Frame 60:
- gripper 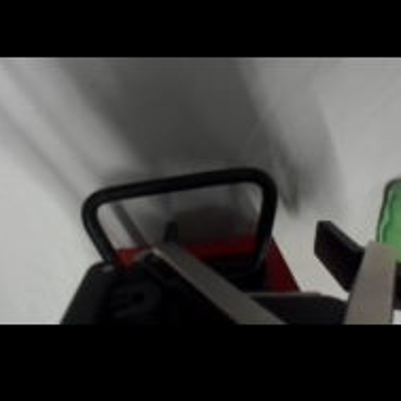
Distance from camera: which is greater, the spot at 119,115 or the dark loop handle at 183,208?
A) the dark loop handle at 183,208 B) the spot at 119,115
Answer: A
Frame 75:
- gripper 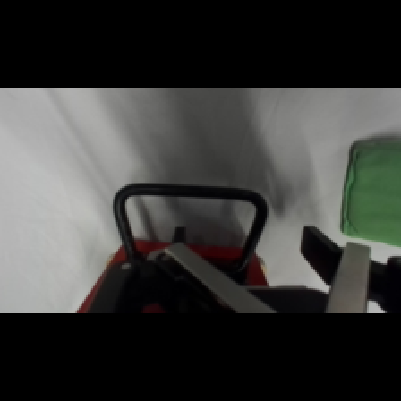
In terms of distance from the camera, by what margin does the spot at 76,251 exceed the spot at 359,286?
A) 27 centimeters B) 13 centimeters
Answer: B
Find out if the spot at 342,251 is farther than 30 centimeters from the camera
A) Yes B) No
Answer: B
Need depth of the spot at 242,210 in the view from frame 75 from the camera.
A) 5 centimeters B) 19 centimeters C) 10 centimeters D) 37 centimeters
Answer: B
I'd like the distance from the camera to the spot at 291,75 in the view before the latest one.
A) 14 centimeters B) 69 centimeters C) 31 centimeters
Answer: A
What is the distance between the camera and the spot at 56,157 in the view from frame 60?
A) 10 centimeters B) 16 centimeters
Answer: B
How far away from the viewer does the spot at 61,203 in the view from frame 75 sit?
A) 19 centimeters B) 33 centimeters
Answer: A
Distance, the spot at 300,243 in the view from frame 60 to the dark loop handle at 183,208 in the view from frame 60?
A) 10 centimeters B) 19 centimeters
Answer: A
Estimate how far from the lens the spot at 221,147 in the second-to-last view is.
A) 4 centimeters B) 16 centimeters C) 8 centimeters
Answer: B
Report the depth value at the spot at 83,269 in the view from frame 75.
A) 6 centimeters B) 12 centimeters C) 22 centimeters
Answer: C
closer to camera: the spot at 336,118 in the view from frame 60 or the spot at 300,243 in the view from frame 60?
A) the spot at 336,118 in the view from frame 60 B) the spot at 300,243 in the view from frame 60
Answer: A
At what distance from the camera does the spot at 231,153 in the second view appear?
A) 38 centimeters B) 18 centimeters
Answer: B
